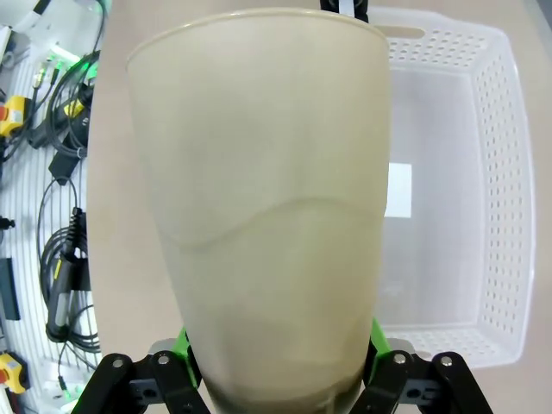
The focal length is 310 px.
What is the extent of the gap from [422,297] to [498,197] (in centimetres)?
11.7

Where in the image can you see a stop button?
(17,372)

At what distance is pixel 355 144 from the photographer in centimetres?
7.0

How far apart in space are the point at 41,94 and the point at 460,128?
2.379 ft

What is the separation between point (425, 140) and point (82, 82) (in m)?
0.601

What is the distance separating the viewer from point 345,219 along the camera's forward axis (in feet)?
0.244

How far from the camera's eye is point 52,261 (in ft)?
1.553

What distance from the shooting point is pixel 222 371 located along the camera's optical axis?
92 mm

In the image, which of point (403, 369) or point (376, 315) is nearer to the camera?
point (403, 369)

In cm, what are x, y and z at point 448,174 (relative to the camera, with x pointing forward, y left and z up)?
(26.4, -16.1, 4.4)

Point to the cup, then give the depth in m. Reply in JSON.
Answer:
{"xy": [268, 208], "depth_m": 0.068}

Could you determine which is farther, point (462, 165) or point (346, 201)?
point (462, 165)

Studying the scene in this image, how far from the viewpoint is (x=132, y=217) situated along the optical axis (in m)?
0.319

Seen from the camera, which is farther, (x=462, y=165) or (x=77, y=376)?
(x=77, y=376)

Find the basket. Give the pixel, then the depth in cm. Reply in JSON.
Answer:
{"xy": [509, 172], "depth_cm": 21.1}

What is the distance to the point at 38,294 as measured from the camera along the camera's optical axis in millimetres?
517

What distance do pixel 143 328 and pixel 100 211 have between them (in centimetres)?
14.4

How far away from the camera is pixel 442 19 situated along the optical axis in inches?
7.52

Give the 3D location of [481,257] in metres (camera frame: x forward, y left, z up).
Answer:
(0.256, -0.196, -0.035)

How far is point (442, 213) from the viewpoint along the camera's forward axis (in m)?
0.264
